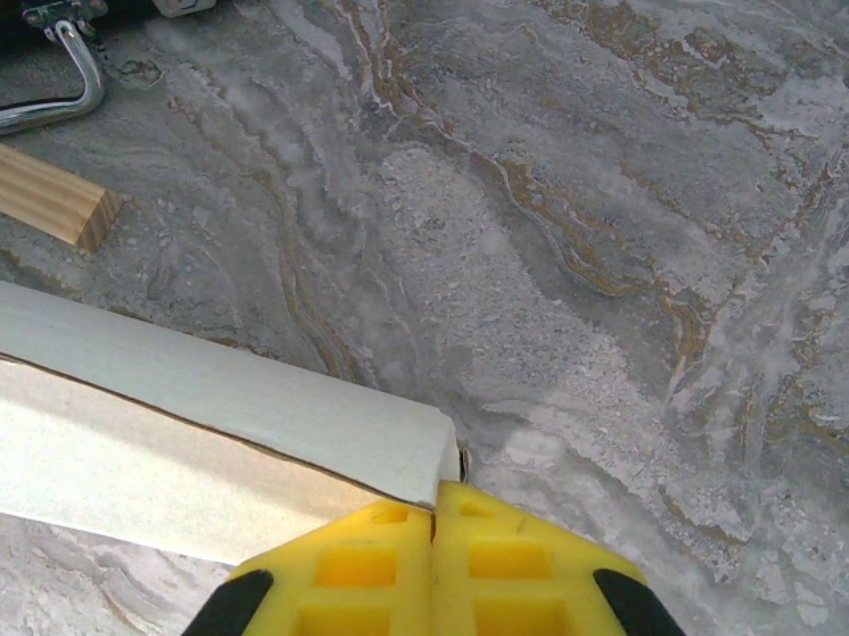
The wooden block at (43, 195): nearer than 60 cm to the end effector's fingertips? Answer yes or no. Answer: Yes
